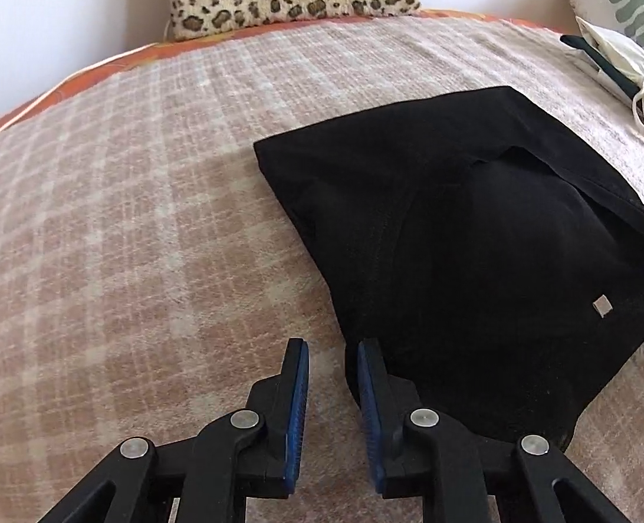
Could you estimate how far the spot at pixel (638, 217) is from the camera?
Depth: 0.159 meters.
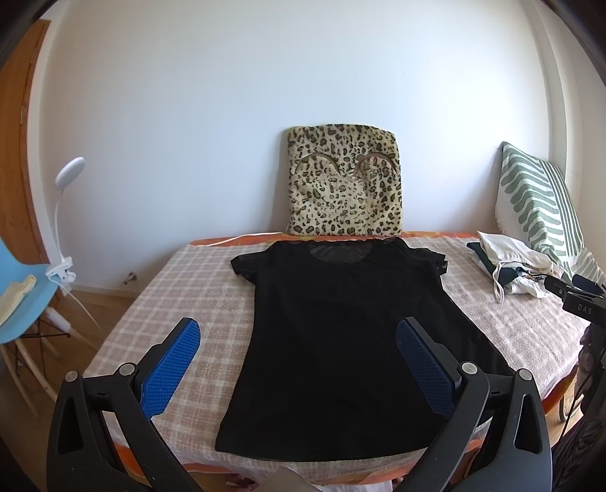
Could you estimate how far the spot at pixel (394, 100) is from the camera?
Depth: 0.614 meters.
